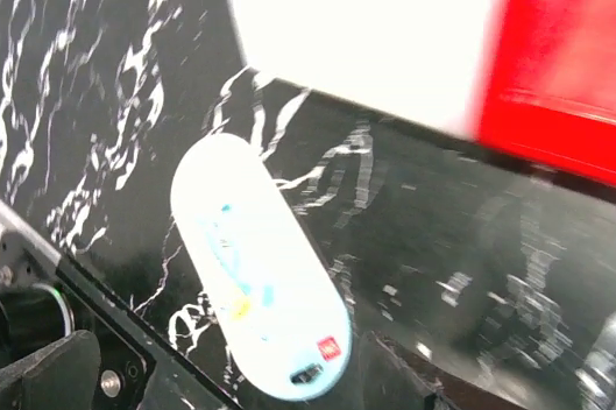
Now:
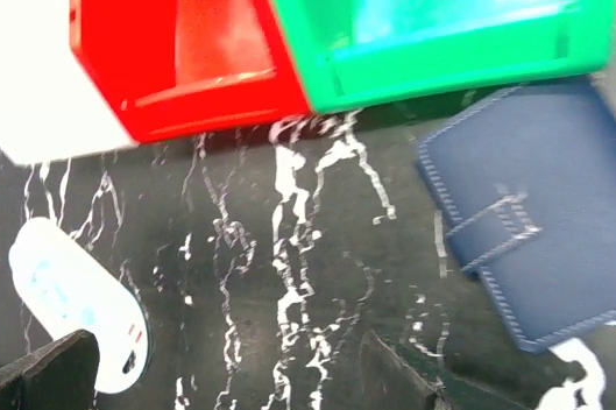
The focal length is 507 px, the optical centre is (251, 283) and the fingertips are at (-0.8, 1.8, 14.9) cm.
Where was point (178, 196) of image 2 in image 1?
[470, 216]
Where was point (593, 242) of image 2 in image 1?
out of view
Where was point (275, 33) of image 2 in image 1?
out of view
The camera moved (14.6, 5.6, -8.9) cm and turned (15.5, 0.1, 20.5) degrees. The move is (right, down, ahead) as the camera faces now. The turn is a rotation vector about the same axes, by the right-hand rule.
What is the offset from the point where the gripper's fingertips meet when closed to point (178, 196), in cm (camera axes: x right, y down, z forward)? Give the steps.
Same point in image 1: (470, 216)
Lens distortion: small
With the camera's turn undone = (470, 216) rotated by (-15.5, -0.1, -20.5) degrees = (452, 280)
Shift in x = 452 - 178 = 274 px
Pixels from centre = 452 - 251 = 201 px
Depth = (focal length * move right - pixels from centre * move ahead) / shift = (507 * 14.6 - 201 * (-8.9)) / 274 = (7402.2 - (-1788.9)) / 274 = 9191.1 / 274 = 33.5 cm
Right of the camera = (x - centre x) * depth / focal length = (178 - 251) * 33.5 / 507 = -4.8 cm
Down from the camera = (y - centre y) * depth / focal length = (196 - 283) * 33.5 / 507 = -5.7 cm
Offset = (right, down, depth) - fingertips = (-4.8, -5.7, 33.5) - (-0.8, 1.8, 14.9) = (-4.0, -7.5, 18.6) cm
Would the fingertips close on that exact spot? no
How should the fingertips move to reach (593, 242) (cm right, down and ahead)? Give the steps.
Same point in image 1: out of view, so can't triangulate
Depth ≈ 19.5 cm
Right of the camera = (x - centre x) * depth / focal length = (593 - 251) * 19.5 / 507 = 13.2 cm
Down from the camera = (y - centre y) * depth / focal length = (242 - 283) * 19.5 / 507 = -1.6 cm
Offset = (right, down, depth) - fingertips = (13.2, -1.6, 19.5) - (-0.8, 1.8, 14.9) = (14.0, -3.4, 4.6) cm
Would the fingertips close on that exact spot? no
